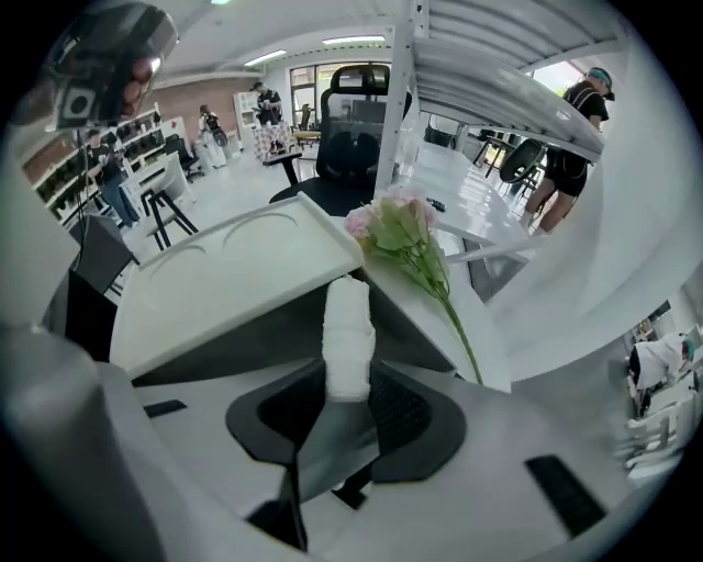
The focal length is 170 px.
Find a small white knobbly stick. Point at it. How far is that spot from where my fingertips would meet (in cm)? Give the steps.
Where the fingertips would meet: pixel (342, 355), depth: about 10.7 cm
Small white knobbly stick: pixel (347, 336), depth: about 10.6 cm
Forward = object depth - fingertip depth = 10.6 - 10.7 = -0.1 cm
Right of the fingertips: about 0.4 cm
Down from the fingertips: about -1.4 cm
Total distance = sqrt(forward^2 + right^2 + down^2) = sqrt((-0.1)^2 + 0.4^2 + (-1.4)^2) = 1.5 cm
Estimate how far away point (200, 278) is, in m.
0.117
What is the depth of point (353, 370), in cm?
9.8
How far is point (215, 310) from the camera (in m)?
0.102
